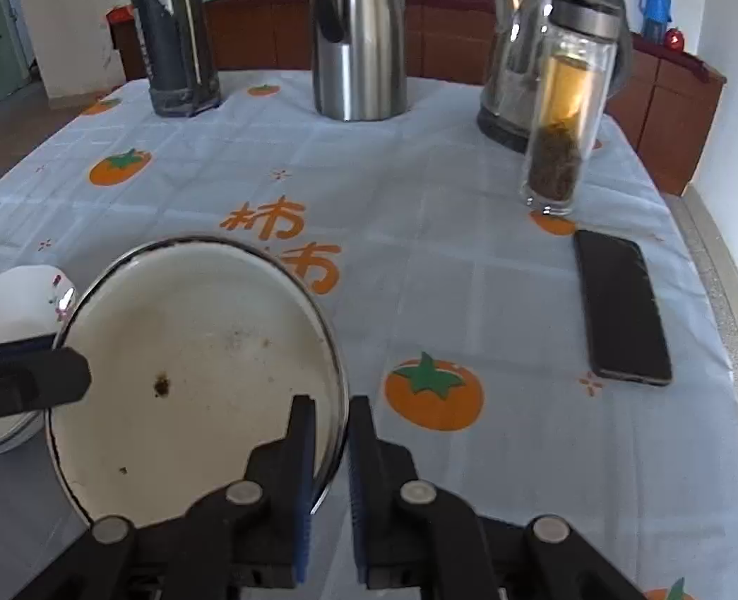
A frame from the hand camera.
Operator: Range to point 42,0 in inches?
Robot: It's 88.0 inches away.
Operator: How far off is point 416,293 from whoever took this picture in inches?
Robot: Close to 13.0 inches.
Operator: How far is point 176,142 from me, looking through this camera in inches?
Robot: The depth is 20.4 inches.
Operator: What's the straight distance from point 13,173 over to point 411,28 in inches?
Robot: Roughly 76.6 inches.
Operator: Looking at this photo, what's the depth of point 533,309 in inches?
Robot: That's 12.6 inches.
